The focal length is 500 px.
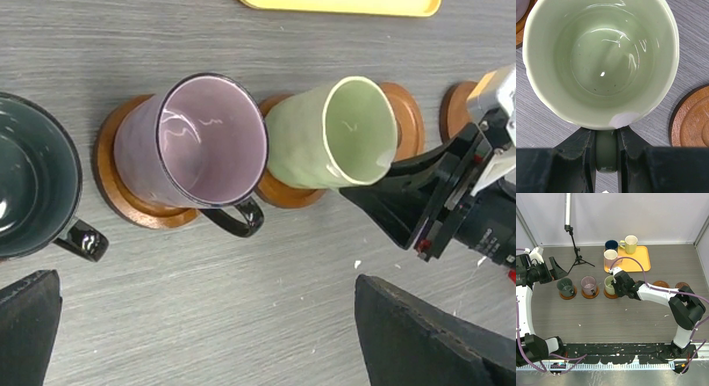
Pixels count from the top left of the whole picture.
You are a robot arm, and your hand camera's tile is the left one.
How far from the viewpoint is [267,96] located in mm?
484

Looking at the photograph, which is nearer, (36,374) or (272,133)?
(36,374)

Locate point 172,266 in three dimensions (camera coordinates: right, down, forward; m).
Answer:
(-0.072, 0.062, 0.415)

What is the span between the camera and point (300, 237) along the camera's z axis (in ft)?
1.635

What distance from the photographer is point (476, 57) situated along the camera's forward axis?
2.263ft

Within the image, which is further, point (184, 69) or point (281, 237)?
point (281, 237)

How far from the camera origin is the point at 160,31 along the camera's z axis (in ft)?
1.377

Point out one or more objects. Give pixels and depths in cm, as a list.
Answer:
- mauve mug (192,152): 41.4 cm

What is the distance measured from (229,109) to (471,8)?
472 millimetres

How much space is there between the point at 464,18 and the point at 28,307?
692 millimetres

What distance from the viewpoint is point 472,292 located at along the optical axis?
66.5cm

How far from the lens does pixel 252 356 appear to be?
0.458m

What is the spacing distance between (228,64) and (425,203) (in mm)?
208

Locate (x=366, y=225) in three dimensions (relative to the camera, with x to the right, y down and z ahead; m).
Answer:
(0.116, 0.036, 0.555)

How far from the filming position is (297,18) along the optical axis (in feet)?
1.675

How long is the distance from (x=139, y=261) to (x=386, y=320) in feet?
0.996

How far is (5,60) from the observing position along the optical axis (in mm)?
346
